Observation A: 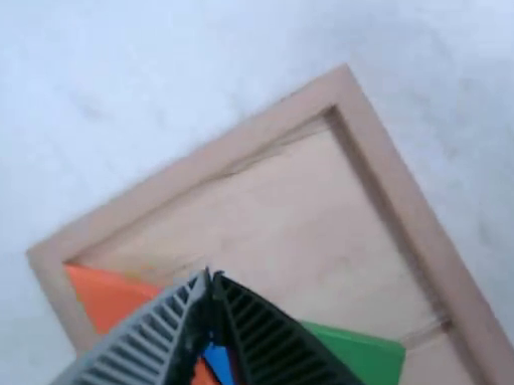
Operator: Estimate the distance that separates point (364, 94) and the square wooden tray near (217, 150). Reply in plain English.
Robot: Straight-line distance, point (364, 94) to the square wooden tray near (217, 150): 50mm.
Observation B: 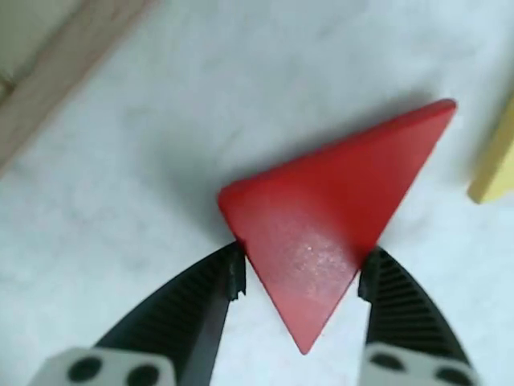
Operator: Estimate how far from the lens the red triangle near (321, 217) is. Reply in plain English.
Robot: In this image, the depth of the red triangle near (321, 217) is roughly 109mm.
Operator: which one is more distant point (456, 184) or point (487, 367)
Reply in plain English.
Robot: Of point (456, 184) and point (487, 367), the one farther from the camera is point (487, 367).
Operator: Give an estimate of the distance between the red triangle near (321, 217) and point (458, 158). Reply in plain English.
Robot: The straight-line distance between the red triangle near (321, 217) and point (458, 158) is 42mm.
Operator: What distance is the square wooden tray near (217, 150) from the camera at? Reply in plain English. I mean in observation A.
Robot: The z-distance from the camera to the square wooden tray near (217, 150) is 148mm.
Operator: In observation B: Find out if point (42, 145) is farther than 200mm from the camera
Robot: no
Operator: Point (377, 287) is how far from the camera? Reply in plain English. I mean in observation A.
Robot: From the look of it, point (377, 287) is 147mm from the camera.
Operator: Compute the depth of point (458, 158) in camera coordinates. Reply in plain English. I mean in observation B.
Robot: Point (458, 158) has a depth from the camera of 103mm.
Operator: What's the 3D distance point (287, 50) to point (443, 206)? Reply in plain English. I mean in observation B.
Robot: Point (443, 206) lies at a distance from point (287, 50) of about 65mm.
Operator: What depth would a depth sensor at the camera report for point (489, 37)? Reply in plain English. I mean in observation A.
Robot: The distance from the camera to point (489, 37) is 151mm.
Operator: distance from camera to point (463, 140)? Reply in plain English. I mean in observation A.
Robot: The camera is separated from point (463, 140) by 149mm.
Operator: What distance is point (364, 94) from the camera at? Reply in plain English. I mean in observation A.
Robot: From the lens, point (364, 94) is about 149mm away.
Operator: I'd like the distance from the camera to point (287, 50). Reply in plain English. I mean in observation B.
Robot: Point (287, 50) lies at roughly 94mm from the camera.
